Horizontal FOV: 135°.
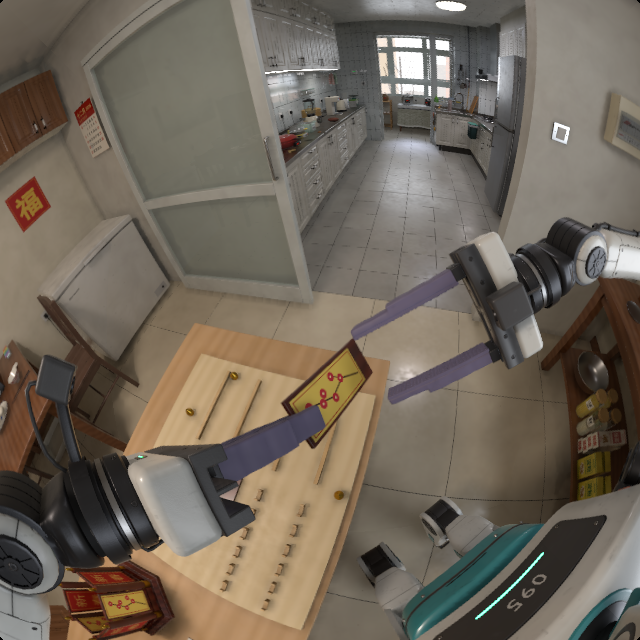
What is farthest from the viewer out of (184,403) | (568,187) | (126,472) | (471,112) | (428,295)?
(471,112)

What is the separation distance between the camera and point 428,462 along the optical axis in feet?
3.79

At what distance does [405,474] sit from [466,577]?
40.04 inches

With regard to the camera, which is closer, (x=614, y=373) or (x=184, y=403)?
(x=184, y=403)

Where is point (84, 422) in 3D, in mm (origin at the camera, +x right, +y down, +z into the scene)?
(-1282, 558, 1008)

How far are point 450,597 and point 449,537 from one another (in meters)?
0.46

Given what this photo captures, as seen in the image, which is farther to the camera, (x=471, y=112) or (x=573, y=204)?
(x=471, y=112)

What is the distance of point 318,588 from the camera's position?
1.083 ft

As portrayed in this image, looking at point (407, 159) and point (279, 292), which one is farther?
point (407, 159)

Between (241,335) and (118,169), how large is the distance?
1895 millimetres

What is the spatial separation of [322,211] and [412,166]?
1.91 metres

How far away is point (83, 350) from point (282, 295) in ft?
4.97

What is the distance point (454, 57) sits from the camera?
2.75 meters

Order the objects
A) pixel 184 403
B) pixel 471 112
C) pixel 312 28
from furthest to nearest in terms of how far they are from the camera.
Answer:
pixel 471 112
pixel 312 28
pixel 184 403

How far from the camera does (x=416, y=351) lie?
1574mm

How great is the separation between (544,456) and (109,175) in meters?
3.53

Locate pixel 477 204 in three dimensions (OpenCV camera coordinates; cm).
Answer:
(185.2, -135.8, 262.1)

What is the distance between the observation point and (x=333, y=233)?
2476mm

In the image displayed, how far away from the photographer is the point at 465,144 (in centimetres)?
367.4

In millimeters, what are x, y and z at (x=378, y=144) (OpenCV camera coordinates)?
(1128, -3383, 4397)

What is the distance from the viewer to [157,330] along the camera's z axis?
1.99 metres

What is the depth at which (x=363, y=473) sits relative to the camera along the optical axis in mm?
476

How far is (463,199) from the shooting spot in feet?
8.89
